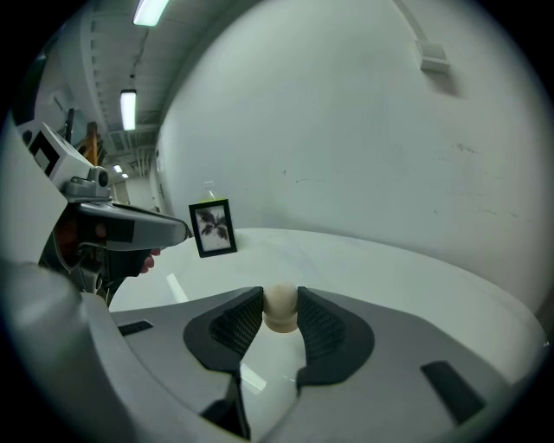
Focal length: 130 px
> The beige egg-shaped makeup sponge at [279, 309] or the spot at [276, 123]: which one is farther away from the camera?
the spot at [276, 123]
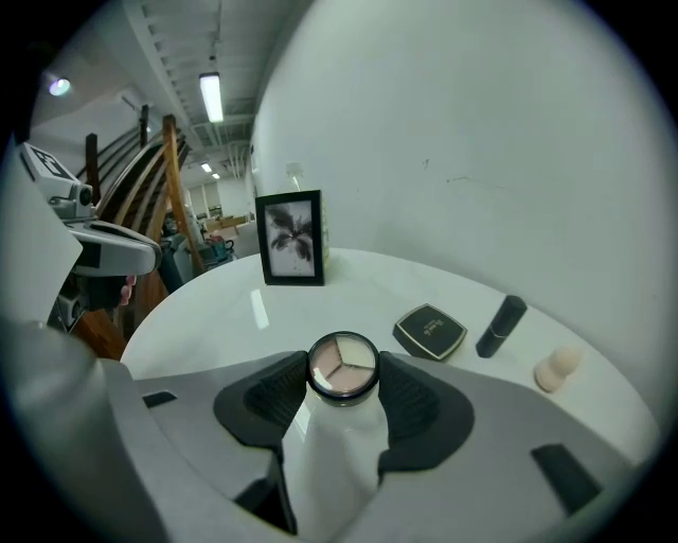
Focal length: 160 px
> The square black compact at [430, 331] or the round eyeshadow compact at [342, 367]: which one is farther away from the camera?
the square black compact
